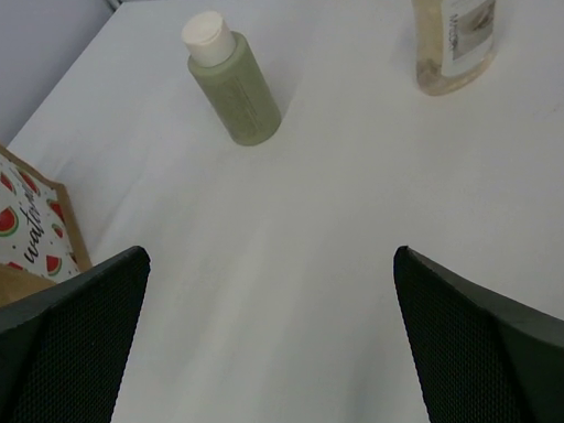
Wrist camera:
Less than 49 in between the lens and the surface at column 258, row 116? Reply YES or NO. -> YES.
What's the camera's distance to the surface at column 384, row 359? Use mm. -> I'd estimate 365 mm.
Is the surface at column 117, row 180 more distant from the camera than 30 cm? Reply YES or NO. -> YES.
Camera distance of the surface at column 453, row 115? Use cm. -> I'd estimate 47.0 cm.
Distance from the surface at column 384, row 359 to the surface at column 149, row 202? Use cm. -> That's roughly 34.1 cm.
